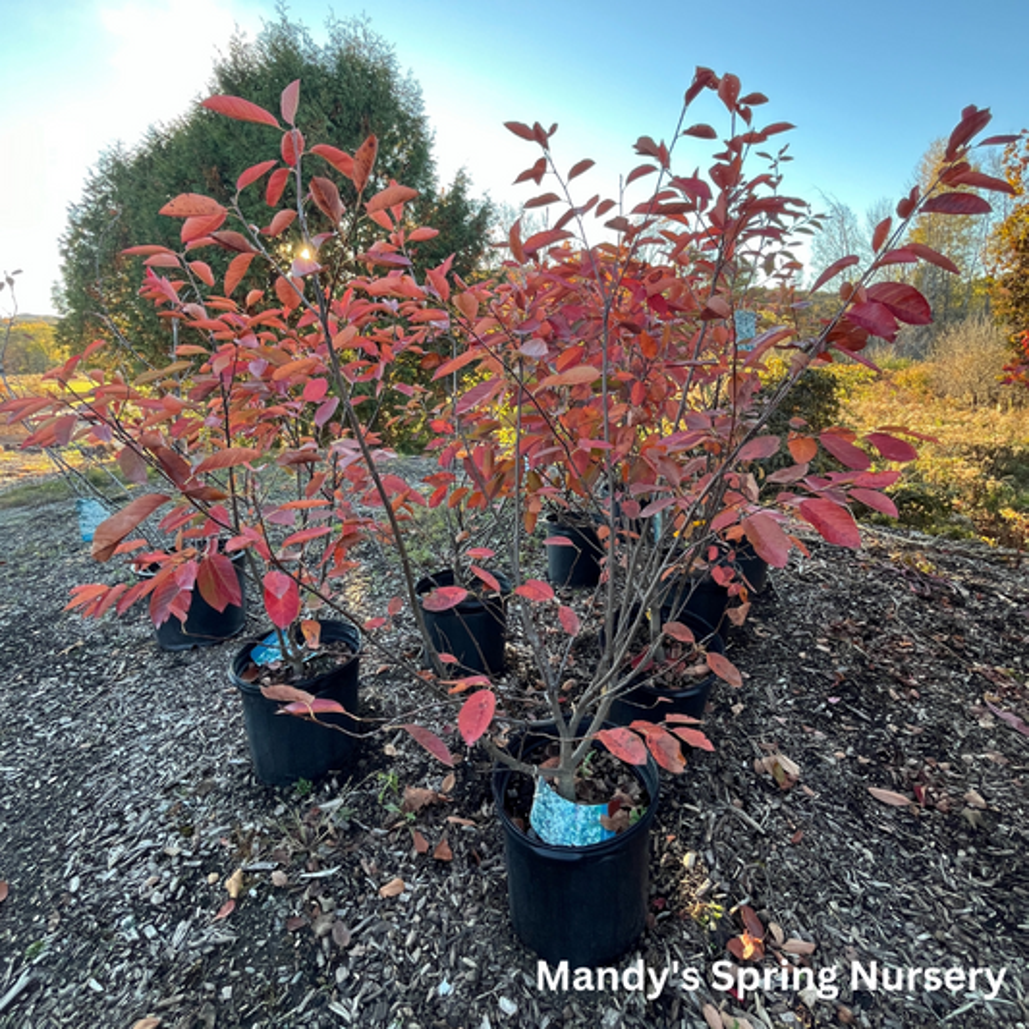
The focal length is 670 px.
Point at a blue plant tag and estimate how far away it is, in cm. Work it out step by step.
Position in the image: (566, 819)
Endpoints: (533, 804), (611, 836)
Span in the image = √((611 - 533)² + (836 - 804)²) = 84 px
Physical span ≈ 14.1 cm
Distance = focal length · physical span / span in the image = 670 · 14.1 / 84 = 112.5 cm
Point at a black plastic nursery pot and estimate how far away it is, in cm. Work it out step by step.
Position in the image: (578, 881)
Endpoints: (543, 730), (597, 964)
Span in the image = √((597 - 543)² + (964 - 730)²) = 240 px
Physical span ≈ 38.9 cm
Distance = focal length · physical span / span in the image = 670 · 38.9 / 240 = 108.6 cm
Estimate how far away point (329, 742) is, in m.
1.474
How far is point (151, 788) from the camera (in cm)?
151.6
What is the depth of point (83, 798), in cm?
151.6
